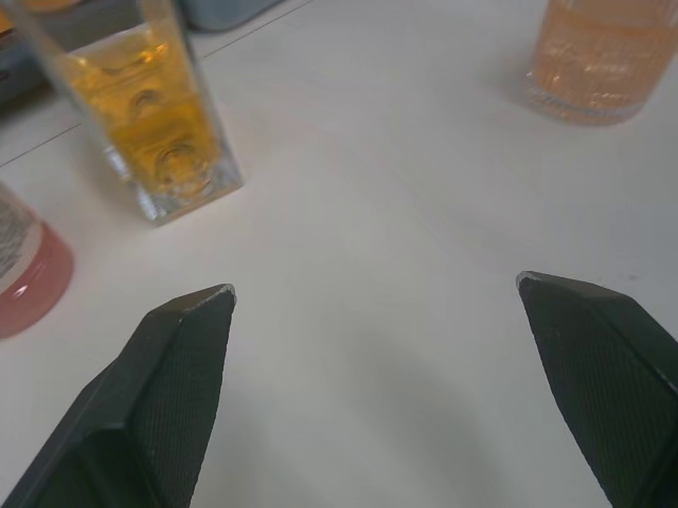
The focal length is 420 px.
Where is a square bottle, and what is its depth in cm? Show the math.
Location: (158, 115)
Edges: (82, 119), (189, 44)
Size in the image = √((189 − 82)² + (119 − 44)²) = 131 px
Physical size ≈ 5.5 cm
Distance = focal length × physical size / size in the image = 420 × 5.5 / 131 = 17.6 cm
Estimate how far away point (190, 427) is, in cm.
7.1
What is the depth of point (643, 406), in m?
0.06
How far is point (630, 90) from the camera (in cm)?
21.7
